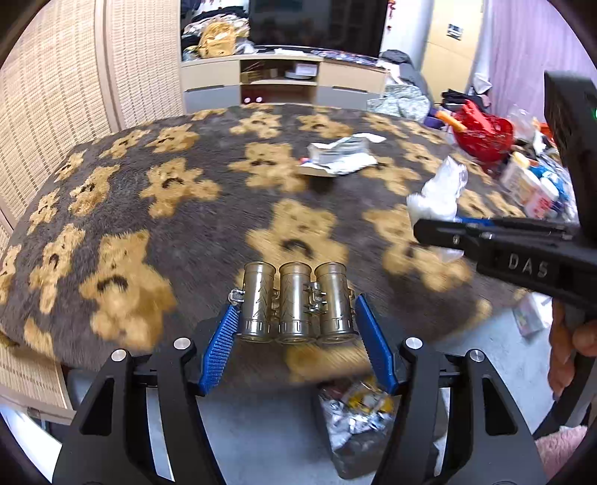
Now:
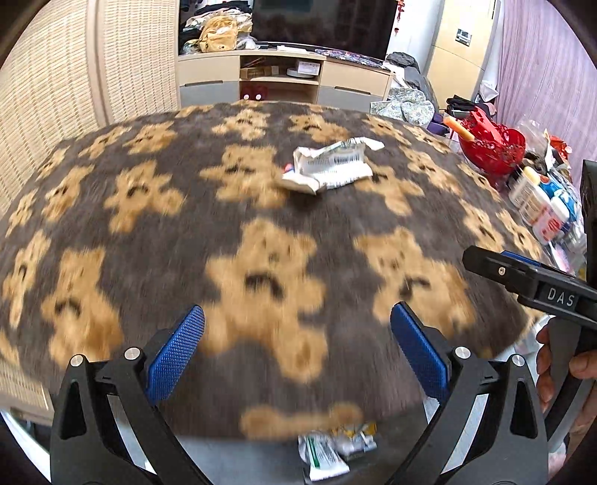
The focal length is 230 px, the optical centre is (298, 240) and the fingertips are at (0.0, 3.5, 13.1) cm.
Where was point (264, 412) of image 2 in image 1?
[307, 349]
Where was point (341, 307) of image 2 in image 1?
[361, 262]
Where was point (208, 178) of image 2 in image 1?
[236, 171]
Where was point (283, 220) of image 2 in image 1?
[306, 200]
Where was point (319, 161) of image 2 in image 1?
[331, 153]
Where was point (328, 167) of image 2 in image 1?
[338, 158]
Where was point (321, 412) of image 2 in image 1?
[355, 347]
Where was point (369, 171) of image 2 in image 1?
[374, 160]
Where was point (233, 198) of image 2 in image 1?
[262, 185]
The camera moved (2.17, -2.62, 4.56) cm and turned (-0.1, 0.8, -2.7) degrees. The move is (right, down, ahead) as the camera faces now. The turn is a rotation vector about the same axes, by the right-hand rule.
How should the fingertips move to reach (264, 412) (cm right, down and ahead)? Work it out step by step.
Match in image 1: (307, 349)
Lens distortion: too large to triangulate
Depth ≈ 11.2 cm
Right of the camera ≈ -2.2 cm
Down from the camera ≈ 10.7 cm
From the fingertips = (right, down, depth) - fingertips = (-2.2, 10.7, 11.2) - (0.0, 3.5, 13.1) = (-2.2, 7.2, -1.9) cm
Is that point where the fingertips would close? no
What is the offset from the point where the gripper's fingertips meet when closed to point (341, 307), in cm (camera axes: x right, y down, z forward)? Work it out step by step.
Match in image 1: (361, 262)
Lens distortion: small
Corrected for the turn = (361, 262) rotated by (0.1, -0.8, 2.7) degrees = (356, 264)
Shift in y = 264 - 307 = -43 px
Pixels from centre = 264 - 240 = 24 px
Depth = (focal length · move down - pixels from centre · move ahead) / shift = (230 · (-2.62) - 24 · 4.56) / (-43) = (-602.6 - 109.44) / (-43) = -712.04 / (-43) = 16.6 cm
Right of the camera ≈ 3.2 cm
Down from the camera ≈ 5.1 cm
From the fingertips = (right, down, depth) - fingertips = (3.2, 5.1, 16.6) - (0.0, 3.5, 13.1) = (3.2, 1.6, 3.5) cm
Is that point where the fingertips would close? no
